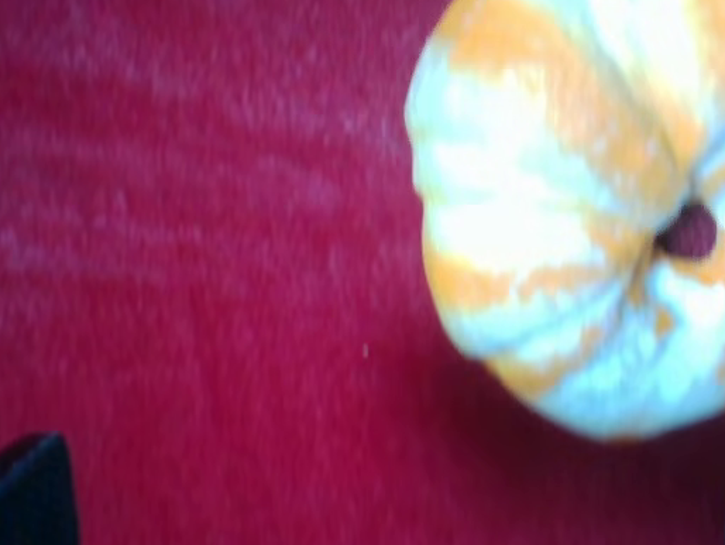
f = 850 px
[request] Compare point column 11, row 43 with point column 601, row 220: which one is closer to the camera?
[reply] The nearer one is point column 601, row 220.
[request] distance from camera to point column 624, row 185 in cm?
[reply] The camera is 15.7 cm from point column 624, row 185.
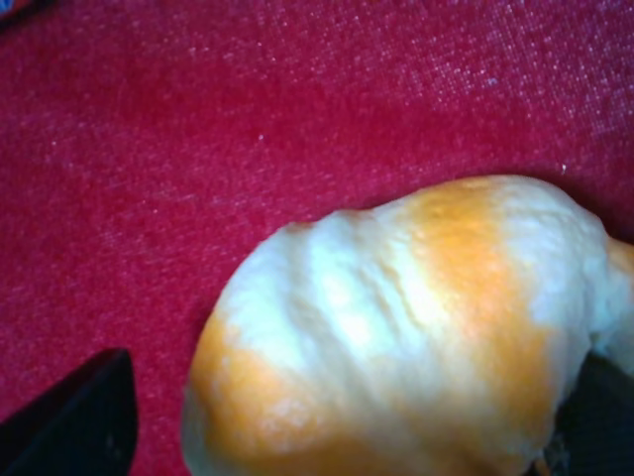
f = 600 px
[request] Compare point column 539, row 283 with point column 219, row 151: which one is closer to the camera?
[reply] The nearer one is point column 539, row 283.
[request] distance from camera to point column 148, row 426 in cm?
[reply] The camera is 9.5 cm from point column 148, row 426.
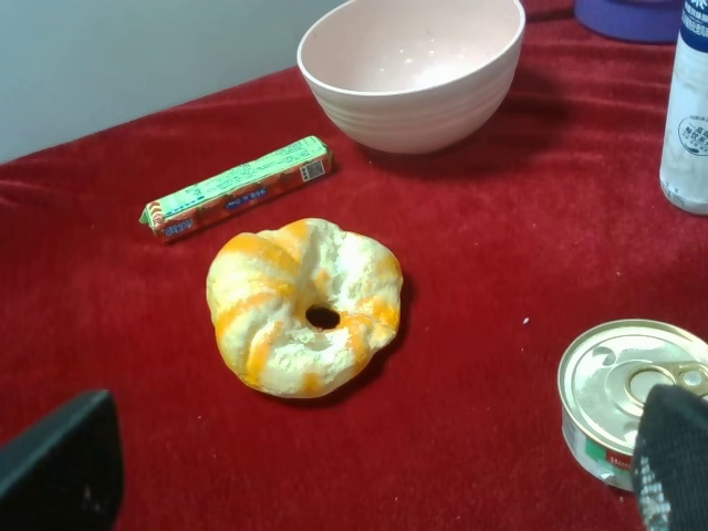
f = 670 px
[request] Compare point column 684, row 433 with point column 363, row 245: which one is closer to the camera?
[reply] The nearer one is point column 684, row 433.
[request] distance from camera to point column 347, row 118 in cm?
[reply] The camera is 42.6 cm from point column 347, row 118.
